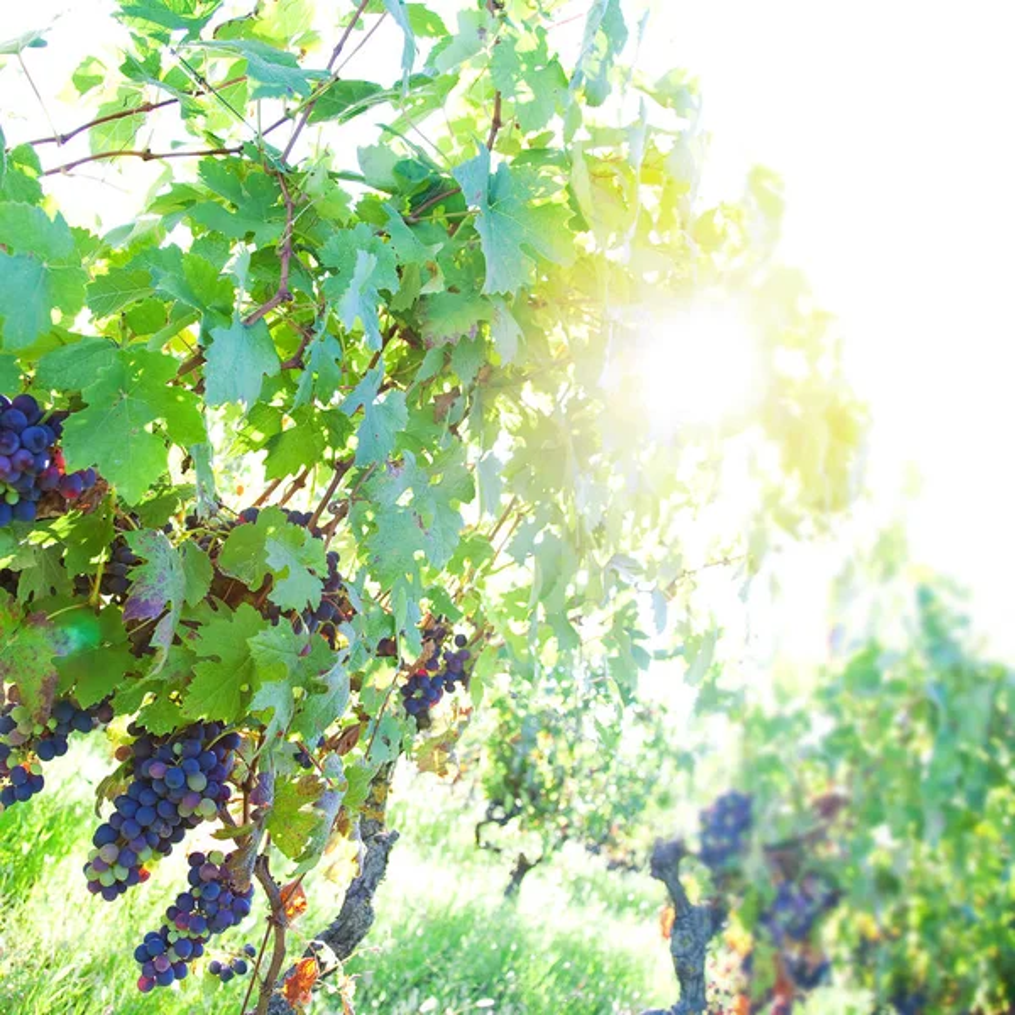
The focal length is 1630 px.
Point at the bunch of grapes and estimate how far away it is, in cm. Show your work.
Position in the image: (161, 804)
Endpoints: (92, 892), (220, 726)
Size in pixels = √((220 - 92)² + (892 - 726)²) = 210 px
True size ≈ 18.3 cm
Distance = focal length · true size / size in pixels = 1630 · 18.3 / 210 = 142.0 cm
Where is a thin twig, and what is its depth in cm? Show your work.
Position in the image: (126, 114)
Endpoints: (26, 142), (246, 76)
Size in pixels = √((246 - 26)² + (142 - 76)²) = 230 px
True size ≈ 21.4 cm
Distance = focal length · true size / size in pixels = 1630 · 21.4 / 230 = 151.7 cm
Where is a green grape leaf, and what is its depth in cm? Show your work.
Position in the image: (131, 422)
Endpoints: (102, 474), (168, 356)
Size in pixels = √((168 - 102)² + (474 - 356)²) = 135 px
True size ≈ 10.3 cm
Distance = focal length · true size / size in pixels = 1630 · 10.3 / 135 = 124.4 cm
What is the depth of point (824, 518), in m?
1.586
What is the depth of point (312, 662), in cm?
139.1
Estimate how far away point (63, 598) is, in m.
1.384
